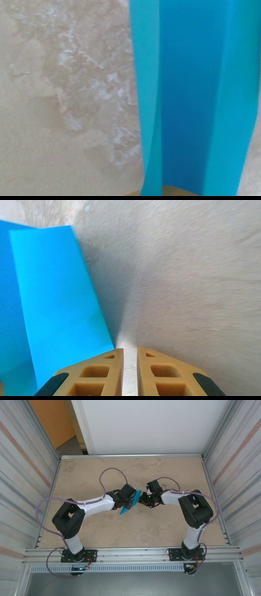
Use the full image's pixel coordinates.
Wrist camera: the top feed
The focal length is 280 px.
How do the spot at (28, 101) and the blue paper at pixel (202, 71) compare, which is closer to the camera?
The blue paper at pixel (202, 71), by the look of it.
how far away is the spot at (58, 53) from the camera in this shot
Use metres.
Roughly 0.170 m.
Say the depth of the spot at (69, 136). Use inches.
About 6.4 in.
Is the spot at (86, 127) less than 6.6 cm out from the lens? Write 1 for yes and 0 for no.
0
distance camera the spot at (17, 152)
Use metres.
That's 0.168 m.
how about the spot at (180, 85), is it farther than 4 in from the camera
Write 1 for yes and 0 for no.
1
